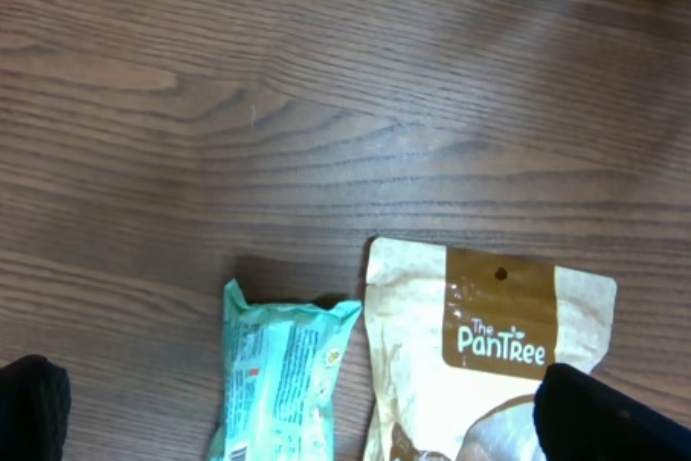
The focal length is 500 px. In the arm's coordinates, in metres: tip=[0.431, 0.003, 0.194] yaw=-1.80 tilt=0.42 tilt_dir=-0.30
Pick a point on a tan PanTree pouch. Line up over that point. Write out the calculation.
Tan PanTree pouch: at (476, 316)
Going straight down, the gripper lands at: (284, 254)
Error right in the image ≈ 0.107 m
Error up in the image ≈ -0.031 m
Image right, in the arm's axes = (cos(yaw), sin(yaw)) = (cos(-1.80), sin(-1.80)) = (-0.227, -0.974)
Image up, in the arm's axes = (-sin(yaw), cos(yaw)) = (0.974, -0.227)
Move = error right × image right + error up × image up = 0.107 × (-0.227, -0.974) + (-0.031) × (0.974, -0.227) = (-0.054, -0.097) m
Target = tip + move = (0.431, 0.003) + (-0.054, -0.097) = (0.377, -0.094) m
Distance to move = √((-0.054)² + (-0.097)²) = 0.111 m
Lined up before moving (within 0.02 m)? 0.111 ≥ 0.02, so no
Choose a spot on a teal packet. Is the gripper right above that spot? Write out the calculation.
Teal packet: at (284, 347)
Going straight down, the gripper lands at: (284, 254)
Error right in the image ≈ 0.000 m
Error up in the image ≈ -0.046 m
Image right, in the arm's axes = (cos(yaw), sin(yaw)) = (cos(-1.80), sin(-1.80)) = (-0.227, -0.974)
Image up, in the arm's axes = (-sin(yaw), cos(yaw)) = (0.974, -0.227)
Move = error right × image right + error up × image up = 0.000 × (-0.227, -0.974) + (-0.046) × (0.974, -0.227) = (-0.045, 0.010) m
Target = tip + move = (0.431, 0.003) + (-0.045, 0.010) = (0.386, 0.013) m
Distance to move = √((-0.045)² + 0.010²) = 0.046 m
Lined up (within 0.02 m)? 0.046 ≥ 0.02, so no
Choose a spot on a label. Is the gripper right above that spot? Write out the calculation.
Label: at (501, 295)
Going straight down, the gripper lands at: (284, 254)
Error right in the image ≈ 0.123 m
Error up in the image ≈ -0.020 m
Image right, in the arm's axes = (cos(yaw), sin(yaw)) = (cos(-1.80), sin(-1.80)) = (-0.227, -0.974)
Image up, in the arm's axes = (-sin(yaw), cos(yaw)) = (0.974, -0.227)
Move = error right × image right + error up × image up = 0.123 × (-0.227, -0.974) + (-0.020) × (0.974, -0.227) = (-0.047, -0.115) m
Target = tip + move = (0.431, 0.003) + (-0.047, -0.115) = (0.384, -0.112) m
Distance to move = √((-0.047)² + (-0.115)²) = 0.124 m
Lined up (within 0.02 m)? 0.124 ≥ 0.02, so no
